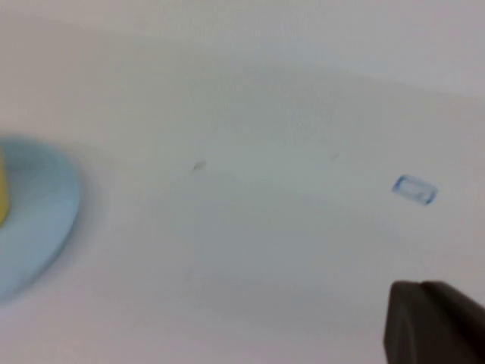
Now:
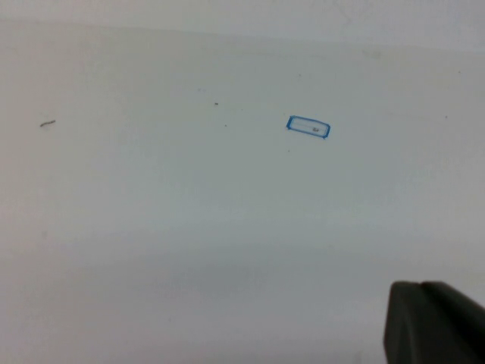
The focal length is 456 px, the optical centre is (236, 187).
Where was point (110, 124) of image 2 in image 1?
[245, 171]
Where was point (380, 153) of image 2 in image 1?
[480, 227]
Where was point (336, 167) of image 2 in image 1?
[435, 236]
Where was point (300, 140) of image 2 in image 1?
[405, 205]
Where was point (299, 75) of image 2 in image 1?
[415, 134]
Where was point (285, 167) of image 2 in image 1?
[387, 231]
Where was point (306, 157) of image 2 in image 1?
[408, 222]
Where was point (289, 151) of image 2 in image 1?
[393, 214]
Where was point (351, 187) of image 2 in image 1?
[445, 259]
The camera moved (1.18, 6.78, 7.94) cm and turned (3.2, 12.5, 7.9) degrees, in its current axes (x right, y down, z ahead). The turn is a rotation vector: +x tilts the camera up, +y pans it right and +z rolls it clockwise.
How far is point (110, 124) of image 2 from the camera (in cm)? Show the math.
Match in image 1: (245, 171)
Lens distortion: small
Corrected for the turn = (245, 171) rotated by (-3.2, -12.5, -7.9) degrees = (144, 202)
Shift in y = 202 - 124 = 78 px
Pixels from centre = 202 - 187 = 15 px
Depth = (focal length × move down - pixels from centre × move ahead) / shift = (456 × 6.78 - 15 × 7.94) / 78 = (3091.68 - 119.1) / 78 = 2972.58 / 78 = 38.1 cm
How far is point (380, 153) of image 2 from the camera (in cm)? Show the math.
Match in image 1: (480, 227)
Lens distortion: small
Corrected for the turn = (480, 227) rotated by (-3.2, -12.5, -7.9) degrees = (369, 224)
Shift in y = 224 - 153 = 71 px
Pixels from centre = 224 - 187 = 37 px
Depth = (focal length × move down - pixels from centre × move ahead) / shift = (456 × 6.78 - 37 × 7.94) / 71 = (3091.68 - 293.78) / 71 = 2797.9 / 71 = 39.4 cm
